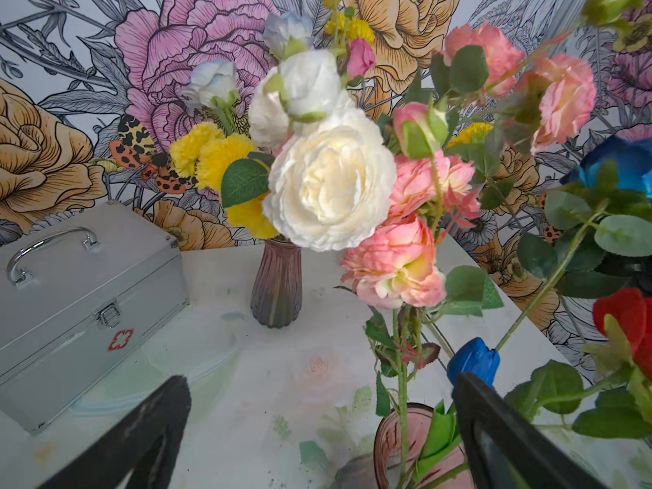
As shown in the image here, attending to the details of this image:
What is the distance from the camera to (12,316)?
309 millimetres

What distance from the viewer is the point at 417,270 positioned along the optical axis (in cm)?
17.5

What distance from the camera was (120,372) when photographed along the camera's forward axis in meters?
0.436

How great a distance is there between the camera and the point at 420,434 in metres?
0.272

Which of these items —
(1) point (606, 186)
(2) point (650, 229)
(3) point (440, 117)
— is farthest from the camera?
(1) point (606, 186)

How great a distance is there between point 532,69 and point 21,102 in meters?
0.635

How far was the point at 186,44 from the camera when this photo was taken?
40.9 centimetres

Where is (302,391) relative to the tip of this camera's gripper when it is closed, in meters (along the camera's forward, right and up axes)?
(0.372, -0.039, -0.183)

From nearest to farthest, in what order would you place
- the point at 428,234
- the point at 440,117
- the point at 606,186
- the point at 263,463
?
1. the point at 440,117
2. the point at 428,234
3. the point at 606,186
4. the point at 263,463

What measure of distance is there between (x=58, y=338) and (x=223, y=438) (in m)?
0.244

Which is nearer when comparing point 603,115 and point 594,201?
point 594,201

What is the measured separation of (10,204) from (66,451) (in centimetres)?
38.5

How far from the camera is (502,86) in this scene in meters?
0.243

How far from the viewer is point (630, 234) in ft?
0.706

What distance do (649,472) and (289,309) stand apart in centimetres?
68.1

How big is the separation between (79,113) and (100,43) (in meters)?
0.106

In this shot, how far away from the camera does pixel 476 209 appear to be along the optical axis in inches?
6.82

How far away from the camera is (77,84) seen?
0.394 metres

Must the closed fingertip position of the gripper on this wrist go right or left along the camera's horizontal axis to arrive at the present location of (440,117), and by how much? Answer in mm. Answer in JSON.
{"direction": "right", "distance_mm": 64}

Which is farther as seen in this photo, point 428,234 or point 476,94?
point 476,94

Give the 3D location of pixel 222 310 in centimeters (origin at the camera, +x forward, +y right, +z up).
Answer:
(54.9, -20.6, -12.3)

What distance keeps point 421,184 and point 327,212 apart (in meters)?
0.071

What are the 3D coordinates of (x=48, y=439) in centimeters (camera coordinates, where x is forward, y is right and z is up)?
(36.4, -36.5, -24.0)

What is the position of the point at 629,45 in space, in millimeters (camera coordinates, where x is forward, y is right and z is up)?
(533, 598, 366)

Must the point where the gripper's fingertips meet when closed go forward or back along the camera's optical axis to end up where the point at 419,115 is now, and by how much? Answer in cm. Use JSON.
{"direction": "forward", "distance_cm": 5.1}

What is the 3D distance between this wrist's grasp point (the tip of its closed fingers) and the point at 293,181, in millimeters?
87

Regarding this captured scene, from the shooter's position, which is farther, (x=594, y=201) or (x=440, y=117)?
(x=594, y=201)
